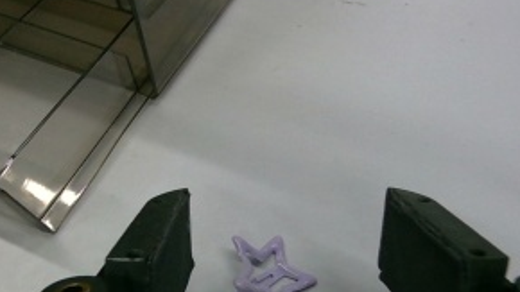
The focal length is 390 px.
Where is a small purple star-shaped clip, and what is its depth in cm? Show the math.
Location: (253, 285)
Endpoints: (237, 276), (312, 276)
Size in the image = 312 − 237 = 75 px
Actual size ≈ 2.3 cm
Distance from the camera = focal length × actual size ÷ size in the image = 390 × 2.3 ÷ 75 = 12.0 cm
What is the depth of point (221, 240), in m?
0.128
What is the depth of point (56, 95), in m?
0.159
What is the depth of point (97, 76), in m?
0.161
